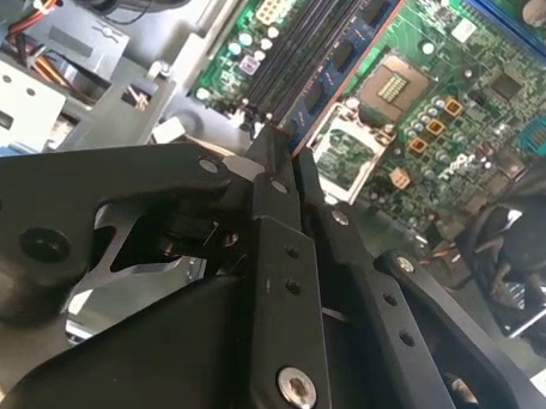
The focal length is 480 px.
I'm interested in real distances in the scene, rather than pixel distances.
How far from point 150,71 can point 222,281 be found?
0.266 m

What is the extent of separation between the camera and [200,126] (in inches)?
14.29

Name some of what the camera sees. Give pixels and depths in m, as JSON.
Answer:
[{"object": "ram", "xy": [355, 46], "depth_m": 0.143}]

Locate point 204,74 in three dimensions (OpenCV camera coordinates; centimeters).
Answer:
(-4.9, -9.2, 32.9)

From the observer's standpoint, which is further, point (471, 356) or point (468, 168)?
point (468, 168)

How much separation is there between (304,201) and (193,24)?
0.244 meters

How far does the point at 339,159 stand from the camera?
36.8cm

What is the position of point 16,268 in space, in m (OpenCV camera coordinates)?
(-0.034, 0.009, 0.063)

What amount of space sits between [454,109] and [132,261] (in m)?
0.297

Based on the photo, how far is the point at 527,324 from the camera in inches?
10.50

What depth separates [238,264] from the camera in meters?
0.099

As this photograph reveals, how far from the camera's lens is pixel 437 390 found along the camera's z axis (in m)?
0.075

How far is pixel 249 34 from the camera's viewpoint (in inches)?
12.12

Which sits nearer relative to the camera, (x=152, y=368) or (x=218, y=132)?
(x=152, y=368)

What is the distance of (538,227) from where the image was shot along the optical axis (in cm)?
29.2

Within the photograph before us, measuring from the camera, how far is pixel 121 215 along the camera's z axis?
89mm

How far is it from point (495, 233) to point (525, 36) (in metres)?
0.132

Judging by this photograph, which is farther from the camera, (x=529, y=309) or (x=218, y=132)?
(x=218, y=132)
